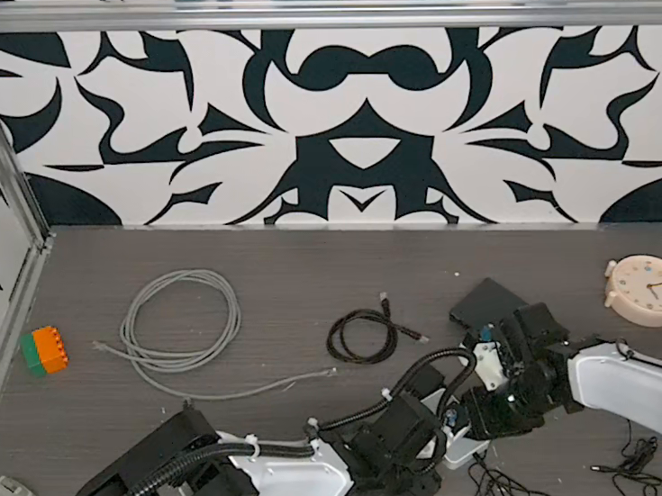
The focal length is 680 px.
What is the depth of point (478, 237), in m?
1.27
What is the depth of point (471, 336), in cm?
93.5
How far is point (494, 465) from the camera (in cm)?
95.1
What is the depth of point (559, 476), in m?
0.94
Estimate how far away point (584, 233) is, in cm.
126.7
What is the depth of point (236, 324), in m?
1.09
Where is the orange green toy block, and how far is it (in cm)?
(43, 349), 105.5 cm
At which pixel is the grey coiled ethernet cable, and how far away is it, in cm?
(150, 362), 104.9 cm
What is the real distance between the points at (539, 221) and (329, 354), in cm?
50.6
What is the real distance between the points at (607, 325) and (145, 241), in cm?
82.4
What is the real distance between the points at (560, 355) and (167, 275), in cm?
67.8
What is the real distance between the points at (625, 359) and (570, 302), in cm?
48.0
